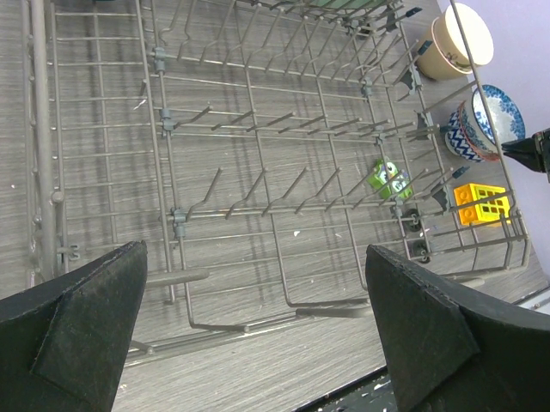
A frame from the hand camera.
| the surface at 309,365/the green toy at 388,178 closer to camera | surface at 309,365 |
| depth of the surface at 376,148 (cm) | 58.5 |
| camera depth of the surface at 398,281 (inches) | 4.5 |
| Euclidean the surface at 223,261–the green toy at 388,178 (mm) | 283 |
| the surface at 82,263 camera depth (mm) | 346 |
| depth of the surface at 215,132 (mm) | 455 |
